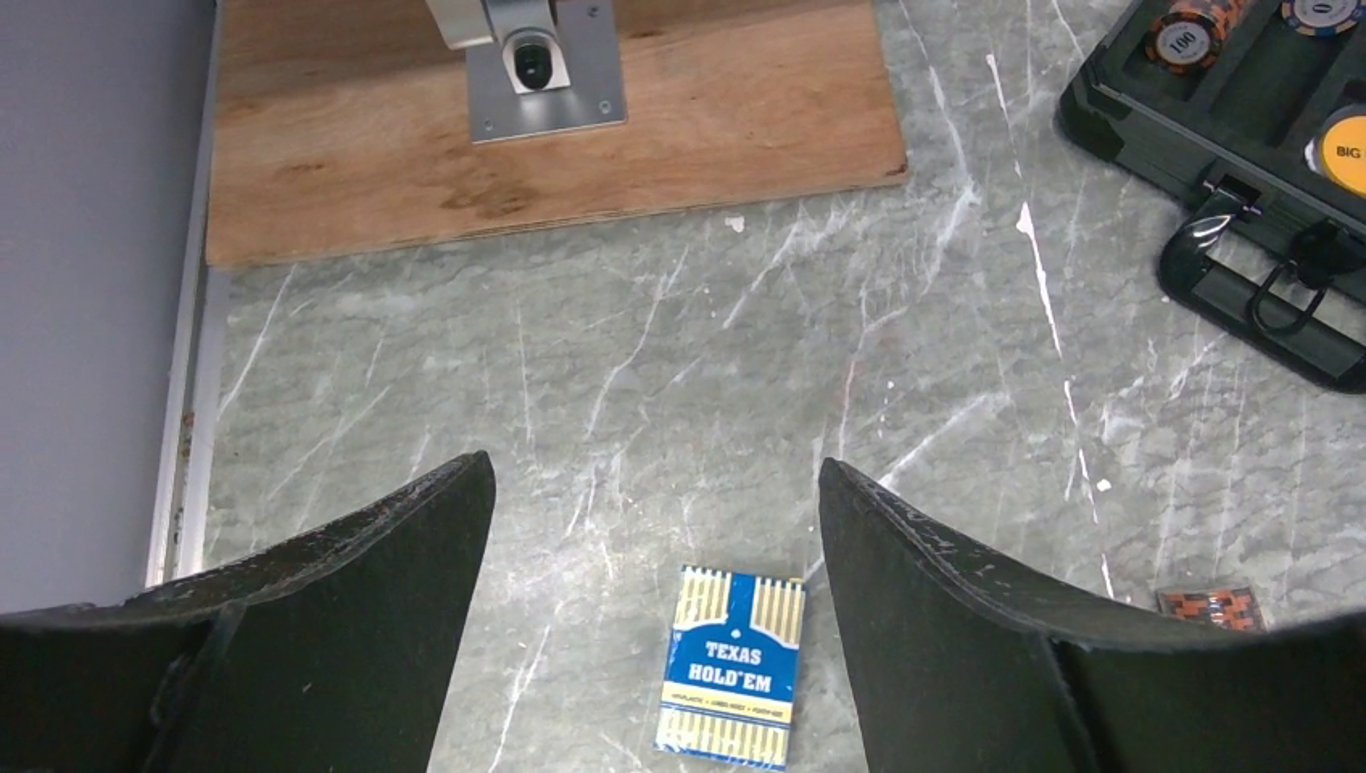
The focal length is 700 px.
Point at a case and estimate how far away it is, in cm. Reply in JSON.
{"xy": [1212, 129], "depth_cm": 37.7}
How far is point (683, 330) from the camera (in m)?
0.417
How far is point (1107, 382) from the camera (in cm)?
39.8
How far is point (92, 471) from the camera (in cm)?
39.5
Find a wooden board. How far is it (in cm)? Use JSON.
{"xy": [353, 173], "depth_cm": 44.0}
